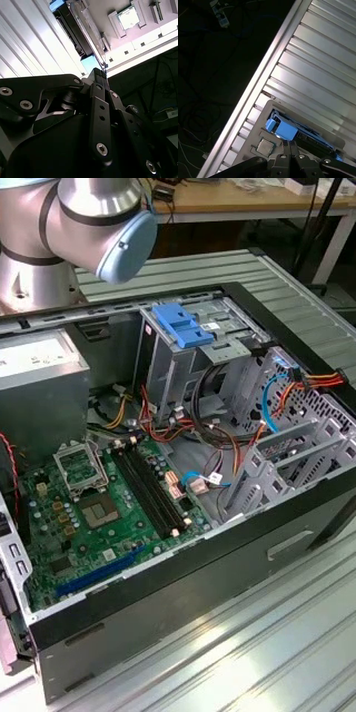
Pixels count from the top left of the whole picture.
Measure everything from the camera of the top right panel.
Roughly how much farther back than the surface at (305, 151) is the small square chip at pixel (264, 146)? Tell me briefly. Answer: Close to 0.134m.
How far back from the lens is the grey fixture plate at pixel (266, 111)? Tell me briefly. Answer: Close to 0.355m.
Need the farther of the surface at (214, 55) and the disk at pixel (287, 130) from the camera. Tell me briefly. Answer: The surface at (214, 55) is farther.
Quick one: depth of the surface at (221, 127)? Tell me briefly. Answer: Roughly 1.205m from the viewpoint.
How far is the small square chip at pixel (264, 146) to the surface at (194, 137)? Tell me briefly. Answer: Best guess: 1.085m.
